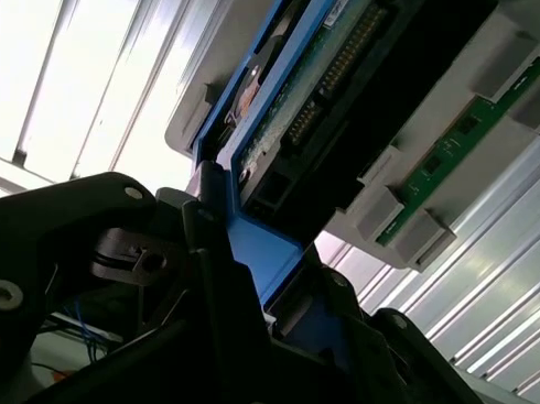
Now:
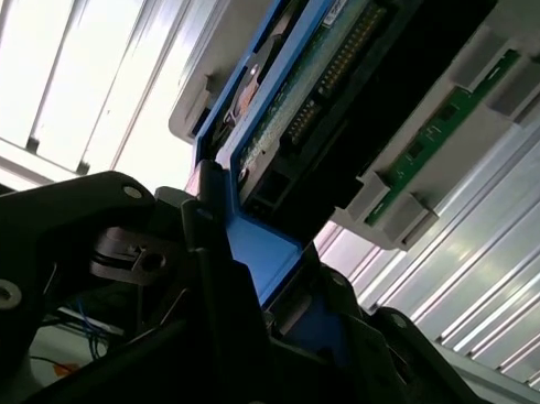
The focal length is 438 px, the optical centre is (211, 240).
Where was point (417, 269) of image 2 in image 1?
[432, 285]
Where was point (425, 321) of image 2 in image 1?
[441, 340]
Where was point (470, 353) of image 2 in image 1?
[485, 375]
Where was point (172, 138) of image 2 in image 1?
[169, 151]
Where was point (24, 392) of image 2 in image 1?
on the gripper
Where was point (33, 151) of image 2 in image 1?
[20, 164]
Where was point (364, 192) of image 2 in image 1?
[376, 208]
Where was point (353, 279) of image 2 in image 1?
[363, 295]
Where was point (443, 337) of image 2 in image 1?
[458, 357]
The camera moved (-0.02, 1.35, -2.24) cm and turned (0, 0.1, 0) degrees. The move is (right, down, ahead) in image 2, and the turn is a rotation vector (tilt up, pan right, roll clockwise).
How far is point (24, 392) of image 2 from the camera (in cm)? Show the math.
Same point in image 1: it moves with the camera, so can't triangulate
Depth ≈ 6.8 cm
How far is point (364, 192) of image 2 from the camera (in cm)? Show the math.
Same point in image 1: (376, 208)
Lens distortion: small
Without the rotation = (376, 208) rotated by (0, -0.1, 0) degrees = (375, 208)
Disparity in y = 208 - 192 = 16 px
Pixels from centre = 208 - 240 = -32 px
Depth = (focal length · move down - pixels from centre · move ahead) / disparity = (438 · 1.35 - (-32) · (-2.24)) / 16 = (591.3 - 71.68) / 16 = 519.62 / 16 = 32.5 cm
